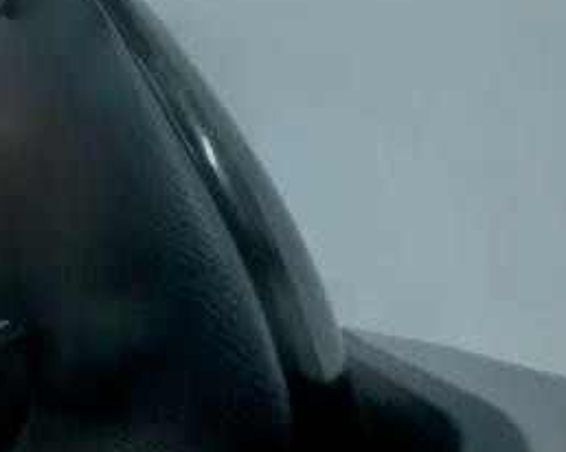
Is pixel (x=479, y=181) more than 30 cm from where the picture was taken? Write 1 for yes and 0 for no. 0
What is the distance between pixel (x=479, y=181) and pixel (x=275, y=14), measured point to point? roughly 14.9 cm
From where the camera stands, is pixel (x=424, y=3) or pixel (x=275, y=47) closer? pixel (x=424, y=3)
Estimate the true distance between pixel (x=424, y=3) and pixel (x=415, y=64). roughly 3.4 cm
Where along the depth axis is pixel (x=279, y=9), counting from the camera? roughly 18.4 cm
Does pixel (x=406, y=51) fall at a range of less than 10 cm from the camera? Write 1 for yes and 0 for no. 0
Give the 3D distance separating pixel (x=275, y=47) and pixel (x=406, y=51). roughly 7.8 cm
For this image, is the camera closer to pixel (x=415, y=64) or not, when compared with pixel (x=275, y=14)? Write 1 for yes and 0 for no. 1
